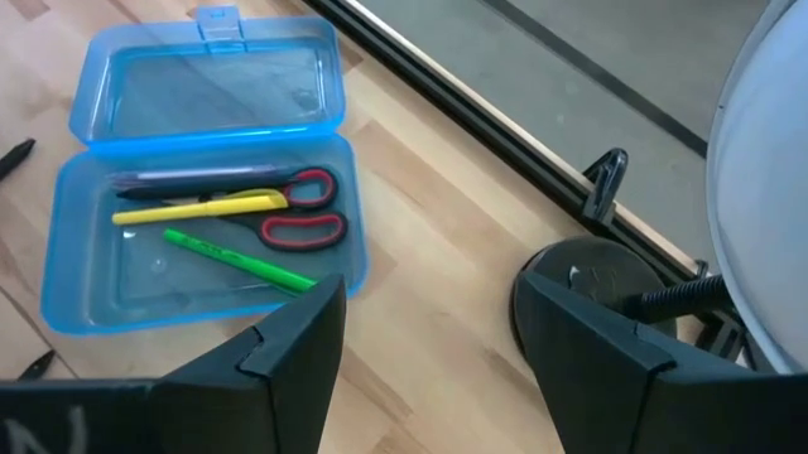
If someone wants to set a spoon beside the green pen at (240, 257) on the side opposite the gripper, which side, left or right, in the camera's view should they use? Left.
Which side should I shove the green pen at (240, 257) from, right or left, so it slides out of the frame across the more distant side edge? Left.
